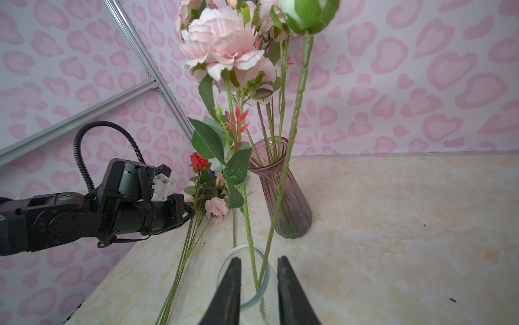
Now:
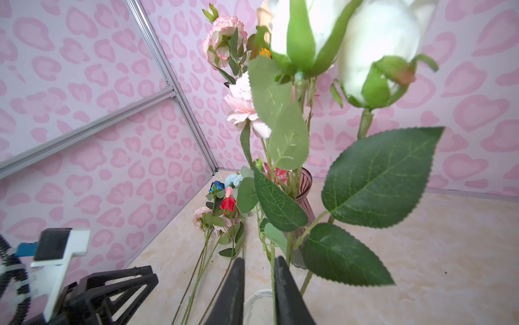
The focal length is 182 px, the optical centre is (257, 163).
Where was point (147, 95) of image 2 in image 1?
[128, 88]
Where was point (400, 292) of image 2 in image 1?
[382, 248]
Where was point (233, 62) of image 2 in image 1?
hidden
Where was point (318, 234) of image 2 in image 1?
moved
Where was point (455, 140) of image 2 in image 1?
[430, 100]
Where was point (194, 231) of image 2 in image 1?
hidden
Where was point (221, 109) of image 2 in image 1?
hidden
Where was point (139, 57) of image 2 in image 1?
[116, 49]
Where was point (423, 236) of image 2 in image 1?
[404, 196]
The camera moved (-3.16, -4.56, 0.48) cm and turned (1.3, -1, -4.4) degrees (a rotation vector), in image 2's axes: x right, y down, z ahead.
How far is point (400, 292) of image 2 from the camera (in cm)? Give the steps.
Match in image 1: (382, 248)
Lens distortion: small, but non-square pixels can throw off triangulation
Depth ≈ 33.6 cm
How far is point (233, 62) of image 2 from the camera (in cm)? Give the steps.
Match in image 1: hidden, so can't triangulate
Depth ≈ 38.6 cm
